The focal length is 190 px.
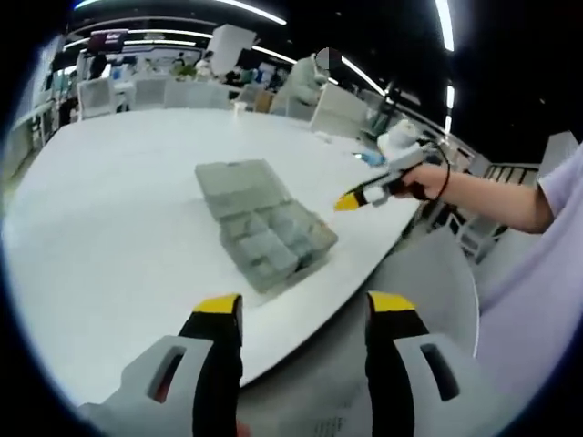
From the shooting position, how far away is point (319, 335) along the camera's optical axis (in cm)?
22.8

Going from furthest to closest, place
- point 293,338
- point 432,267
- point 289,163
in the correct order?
point 289,163 → point 432,267 → point 293,338

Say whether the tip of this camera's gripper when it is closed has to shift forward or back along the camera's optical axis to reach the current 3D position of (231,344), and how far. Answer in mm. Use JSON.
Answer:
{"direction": "back", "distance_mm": 60}

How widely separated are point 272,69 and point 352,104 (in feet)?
13.279

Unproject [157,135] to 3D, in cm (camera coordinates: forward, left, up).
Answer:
(50.9, 50.5, 27.8)

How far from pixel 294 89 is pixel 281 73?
11.778 ft

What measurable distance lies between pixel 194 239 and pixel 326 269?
0.743 ft

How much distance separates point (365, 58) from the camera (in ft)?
11.331

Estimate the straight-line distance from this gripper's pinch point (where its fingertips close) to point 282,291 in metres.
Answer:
0.153

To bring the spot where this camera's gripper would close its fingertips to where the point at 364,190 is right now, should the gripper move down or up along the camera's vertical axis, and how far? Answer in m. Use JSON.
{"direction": "up", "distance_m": 0.090}

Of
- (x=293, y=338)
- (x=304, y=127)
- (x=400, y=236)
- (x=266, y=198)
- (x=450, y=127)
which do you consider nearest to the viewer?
(x=293, y=338)

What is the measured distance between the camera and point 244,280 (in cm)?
25.4

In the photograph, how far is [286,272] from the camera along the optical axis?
25.7cm

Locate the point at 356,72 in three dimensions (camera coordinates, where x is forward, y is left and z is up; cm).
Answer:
(399.7, -151.7, 375.6)

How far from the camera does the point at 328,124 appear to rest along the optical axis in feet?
4.281

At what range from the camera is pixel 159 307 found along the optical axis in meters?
0.170

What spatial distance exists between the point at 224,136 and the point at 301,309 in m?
0.679

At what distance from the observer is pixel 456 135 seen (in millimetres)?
3645

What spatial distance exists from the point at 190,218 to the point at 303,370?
0.295 metres

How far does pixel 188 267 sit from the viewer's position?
0.760ft

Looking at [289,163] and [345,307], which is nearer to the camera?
[345,307]

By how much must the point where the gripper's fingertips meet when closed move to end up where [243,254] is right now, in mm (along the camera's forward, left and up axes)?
(115, 70, -2)

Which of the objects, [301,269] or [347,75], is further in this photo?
[347,75]

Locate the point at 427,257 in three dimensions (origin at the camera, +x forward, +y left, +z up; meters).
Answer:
(0.290, -0.232, -0.079)

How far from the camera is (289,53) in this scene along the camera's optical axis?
3828 mm

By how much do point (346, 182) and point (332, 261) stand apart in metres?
0.418

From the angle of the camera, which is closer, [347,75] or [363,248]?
[363,248]
